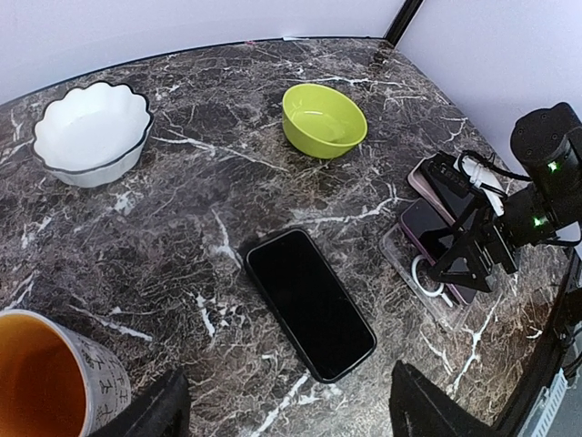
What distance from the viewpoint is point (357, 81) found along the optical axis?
1.736ft

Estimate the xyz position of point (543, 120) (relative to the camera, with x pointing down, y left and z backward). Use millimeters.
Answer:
(-83, -218, -189)

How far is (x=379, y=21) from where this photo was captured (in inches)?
26.28

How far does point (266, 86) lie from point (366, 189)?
0.716 ft

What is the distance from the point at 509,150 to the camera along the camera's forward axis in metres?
0.612

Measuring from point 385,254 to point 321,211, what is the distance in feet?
0.300

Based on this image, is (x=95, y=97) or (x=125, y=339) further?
(x=95, y=97)

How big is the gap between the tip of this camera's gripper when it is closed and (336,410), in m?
0.208

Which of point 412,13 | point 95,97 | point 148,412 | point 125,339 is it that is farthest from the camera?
point 412,13

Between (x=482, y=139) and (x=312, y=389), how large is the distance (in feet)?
2.059

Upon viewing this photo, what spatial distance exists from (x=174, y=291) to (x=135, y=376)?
0.086 metres

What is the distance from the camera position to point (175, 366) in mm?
237

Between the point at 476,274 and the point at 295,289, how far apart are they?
0.614 feet

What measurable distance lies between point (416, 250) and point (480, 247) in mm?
107

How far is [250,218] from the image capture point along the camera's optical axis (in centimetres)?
32.7

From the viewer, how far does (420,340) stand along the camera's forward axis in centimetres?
31.1

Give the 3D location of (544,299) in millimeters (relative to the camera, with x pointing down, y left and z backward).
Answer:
(140, -464, -408)

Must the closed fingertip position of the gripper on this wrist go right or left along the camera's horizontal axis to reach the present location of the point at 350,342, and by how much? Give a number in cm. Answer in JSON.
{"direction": "right", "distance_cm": 6.2}

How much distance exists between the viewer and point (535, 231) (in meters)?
0.239

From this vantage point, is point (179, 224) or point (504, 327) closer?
point (179, 224)

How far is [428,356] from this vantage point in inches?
11.97

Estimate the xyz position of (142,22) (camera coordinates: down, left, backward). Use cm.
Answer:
(-30.2, 21.6, -37.7)

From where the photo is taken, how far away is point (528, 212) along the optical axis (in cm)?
24.2

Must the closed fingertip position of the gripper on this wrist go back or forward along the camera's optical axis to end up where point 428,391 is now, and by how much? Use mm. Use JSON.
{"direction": "back", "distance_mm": 23}

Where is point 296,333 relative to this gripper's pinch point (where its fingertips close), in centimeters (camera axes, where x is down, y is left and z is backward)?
(4.9, -1.0, -18.0)

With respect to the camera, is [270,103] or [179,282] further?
[270,103]

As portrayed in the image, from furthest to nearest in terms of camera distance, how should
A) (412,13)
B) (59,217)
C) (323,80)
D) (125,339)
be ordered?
(412,13) → (323,80) → (59,217) → (125,339)
